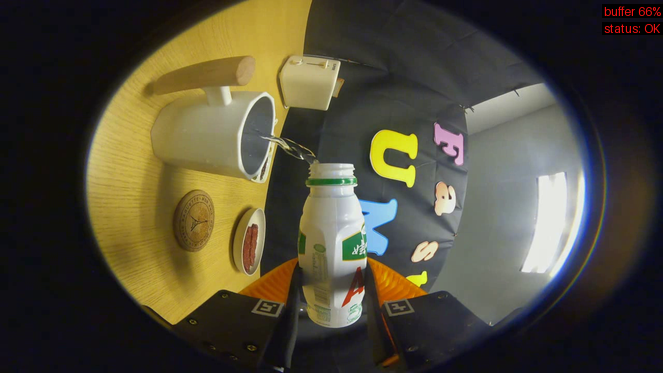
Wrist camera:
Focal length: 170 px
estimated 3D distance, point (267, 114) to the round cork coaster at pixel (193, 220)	6 inches
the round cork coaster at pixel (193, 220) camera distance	6 inches
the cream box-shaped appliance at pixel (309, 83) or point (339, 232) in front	point (339, 232)
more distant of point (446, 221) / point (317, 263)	point (446, 221)
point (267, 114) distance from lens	5 inches
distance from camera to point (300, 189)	27 inches
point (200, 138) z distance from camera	3 inches
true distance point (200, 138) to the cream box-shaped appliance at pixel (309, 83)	16 inches
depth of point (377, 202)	29 inches
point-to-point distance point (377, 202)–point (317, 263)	26 inches
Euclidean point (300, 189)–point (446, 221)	32 inches
